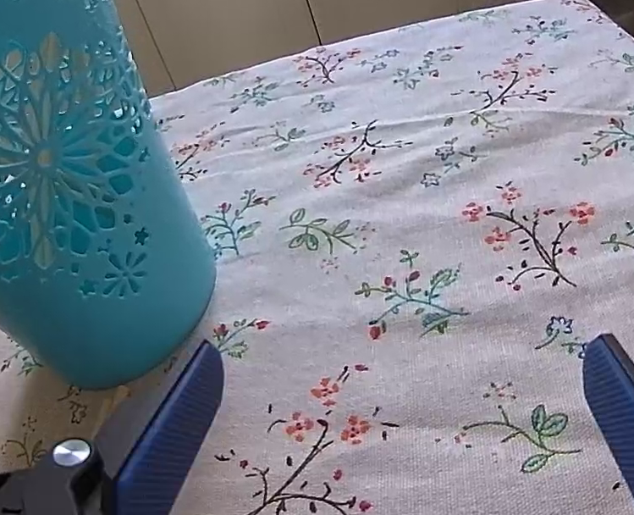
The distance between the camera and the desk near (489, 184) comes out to 21 centimeters.
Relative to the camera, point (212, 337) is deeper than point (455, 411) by 6 centimeters.
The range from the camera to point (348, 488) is 15 centimeters.
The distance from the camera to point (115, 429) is 9 centimeters.
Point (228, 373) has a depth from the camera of 19 centimeters.
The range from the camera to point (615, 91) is 22 centimeters.
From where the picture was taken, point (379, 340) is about 18 centimeters away.
